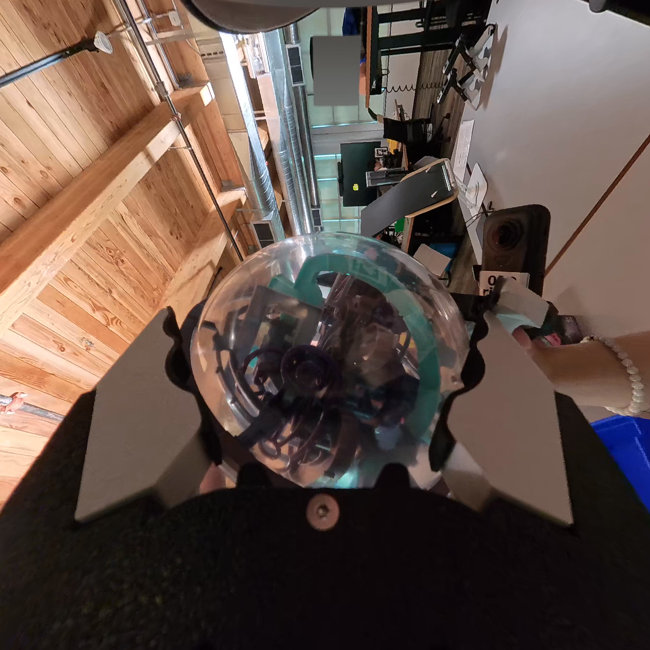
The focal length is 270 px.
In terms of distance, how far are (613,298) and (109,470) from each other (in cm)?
80.2

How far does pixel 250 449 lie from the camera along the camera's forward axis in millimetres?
124

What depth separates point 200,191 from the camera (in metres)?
3.73

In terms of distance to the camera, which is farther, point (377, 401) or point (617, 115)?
point (617, 115)

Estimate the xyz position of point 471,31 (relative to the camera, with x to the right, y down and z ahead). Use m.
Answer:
(0.634, -1.275, 1.184)

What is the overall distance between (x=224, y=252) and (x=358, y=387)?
4.70m

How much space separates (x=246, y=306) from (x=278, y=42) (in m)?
6.78

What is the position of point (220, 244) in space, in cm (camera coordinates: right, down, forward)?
(-136.7, -104.8, 356.9)

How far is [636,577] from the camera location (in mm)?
46

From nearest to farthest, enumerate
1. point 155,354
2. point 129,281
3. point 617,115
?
1. point 155,354
2. point 617,115
3. point 129,281

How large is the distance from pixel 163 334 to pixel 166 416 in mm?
41

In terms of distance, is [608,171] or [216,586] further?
[608,171]

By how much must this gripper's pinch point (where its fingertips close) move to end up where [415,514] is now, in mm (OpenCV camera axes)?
(16, 49, -103)

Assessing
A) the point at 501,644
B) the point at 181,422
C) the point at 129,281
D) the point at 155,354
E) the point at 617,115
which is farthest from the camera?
the point at 129,281

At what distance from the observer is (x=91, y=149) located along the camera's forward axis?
88.39 inches

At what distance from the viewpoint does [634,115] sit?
0.51m

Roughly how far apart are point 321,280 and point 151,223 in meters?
3.47

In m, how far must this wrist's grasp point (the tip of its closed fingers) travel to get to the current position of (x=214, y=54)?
3.83

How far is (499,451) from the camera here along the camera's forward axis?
6.4 cm

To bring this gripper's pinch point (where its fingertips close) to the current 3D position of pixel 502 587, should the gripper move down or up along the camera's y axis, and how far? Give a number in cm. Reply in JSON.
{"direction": "down", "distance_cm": 5.4}

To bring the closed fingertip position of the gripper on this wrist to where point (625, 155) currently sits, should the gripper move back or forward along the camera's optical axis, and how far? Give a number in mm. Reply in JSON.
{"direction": "forward", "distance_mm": 380}

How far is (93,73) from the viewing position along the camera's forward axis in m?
2.25

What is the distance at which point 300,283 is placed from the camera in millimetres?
132

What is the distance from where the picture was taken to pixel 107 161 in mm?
2232

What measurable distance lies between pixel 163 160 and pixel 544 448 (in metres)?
3.97

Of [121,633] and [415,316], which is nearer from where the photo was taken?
[121,633]

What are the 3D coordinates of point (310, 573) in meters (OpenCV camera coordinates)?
(-0.002, 0.039, 0.043)
